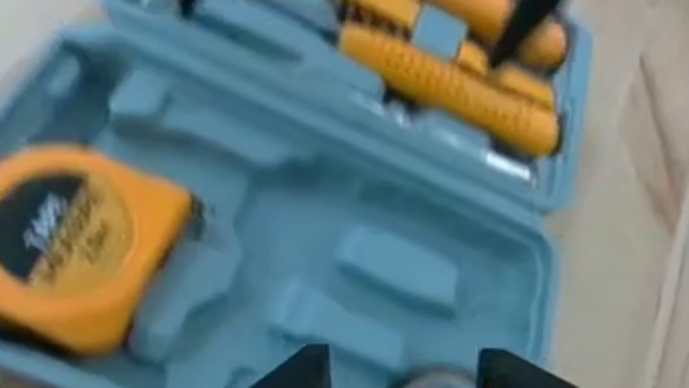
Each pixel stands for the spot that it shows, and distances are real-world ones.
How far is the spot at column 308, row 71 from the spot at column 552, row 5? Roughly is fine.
I get 5 inches.

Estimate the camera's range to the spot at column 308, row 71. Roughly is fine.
About 10 inches.

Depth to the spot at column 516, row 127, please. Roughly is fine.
11 inches from the camera.

